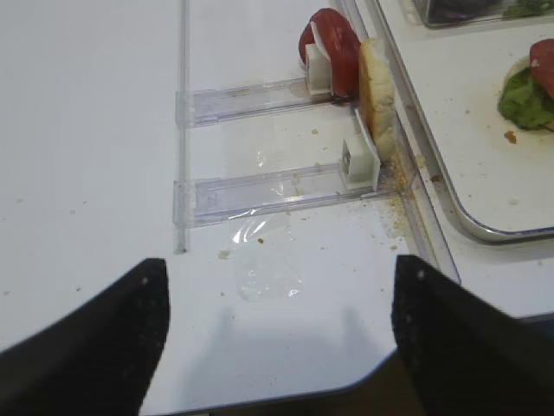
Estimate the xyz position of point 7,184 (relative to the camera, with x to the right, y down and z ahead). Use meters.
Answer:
(-0.227, -0.003, 0.358)

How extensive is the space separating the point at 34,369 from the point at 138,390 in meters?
0.039

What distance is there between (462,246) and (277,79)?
0.219m

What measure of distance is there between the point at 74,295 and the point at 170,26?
298mm

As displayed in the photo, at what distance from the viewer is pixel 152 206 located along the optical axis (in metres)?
0.332

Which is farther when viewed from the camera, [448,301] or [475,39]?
[475,39]

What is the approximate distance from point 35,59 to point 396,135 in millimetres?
377

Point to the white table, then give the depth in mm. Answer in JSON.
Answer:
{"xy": [87, 130], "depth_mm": 384}

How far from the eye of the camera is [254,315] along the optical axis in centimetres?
27.8

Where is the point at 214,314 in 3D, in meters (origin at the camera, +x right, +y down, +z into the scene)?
(-0.042, 0.083, 0.281)

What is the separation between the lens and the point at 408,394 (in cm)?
24.7

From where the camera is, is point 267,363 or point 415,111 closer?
point 267,363

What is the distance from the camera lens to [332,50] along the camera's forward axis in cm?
33.3

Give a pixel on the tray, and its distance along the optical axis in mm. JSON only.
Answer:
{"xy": [450, 199], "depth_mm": 312}

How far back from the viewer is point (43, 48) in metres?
0.457

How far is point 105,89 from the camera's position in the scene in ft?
1.351

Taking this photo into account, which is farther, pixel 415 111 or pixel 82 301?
pixel 415 111

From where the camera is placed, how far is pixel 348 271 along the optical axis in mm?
289

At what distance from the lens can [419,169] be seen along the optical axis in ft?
1.077
